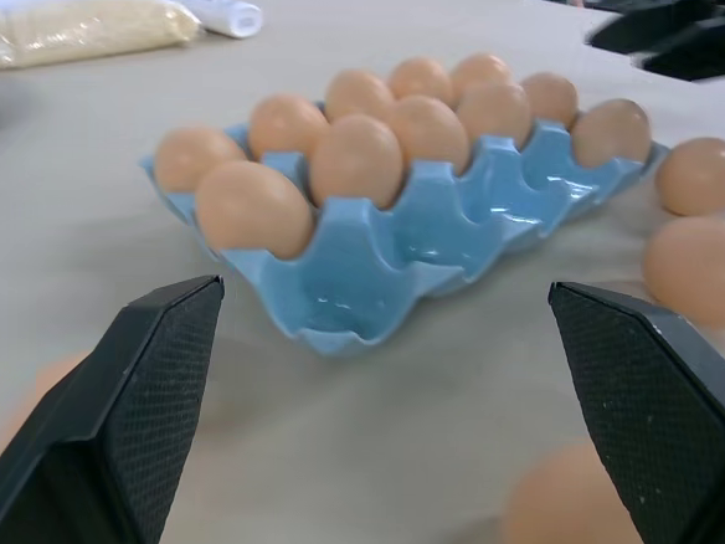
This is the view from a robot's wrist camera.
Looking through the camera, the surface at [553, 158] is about 0.24 meters away.
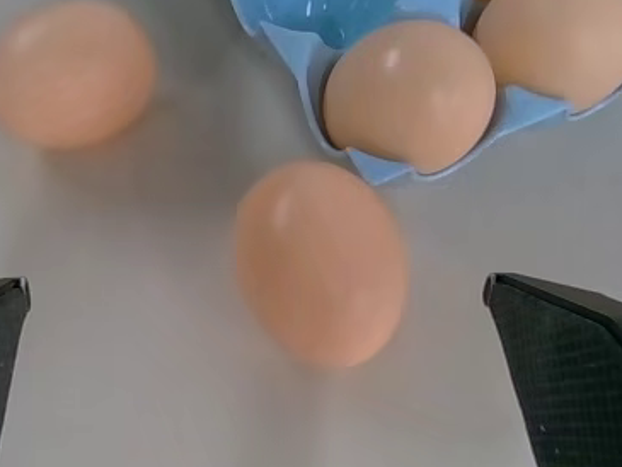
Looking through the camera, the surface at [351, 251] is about 0.15 meters away.
